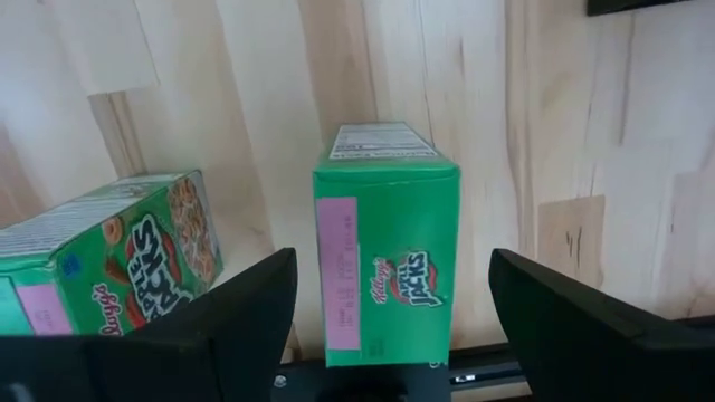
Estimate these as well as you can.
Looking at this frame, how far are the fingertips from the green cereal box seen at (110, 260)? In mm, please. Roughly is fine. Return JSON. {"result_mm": 112}
